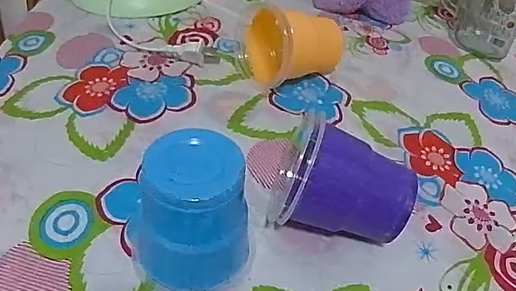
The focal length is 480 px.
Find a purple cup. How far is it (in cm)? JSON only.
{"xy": [334, 185], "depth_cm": 28.4}
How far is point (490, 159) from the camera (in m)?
0.419
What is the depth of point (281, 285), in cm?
29.6
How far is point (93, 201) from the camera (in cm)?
31.2
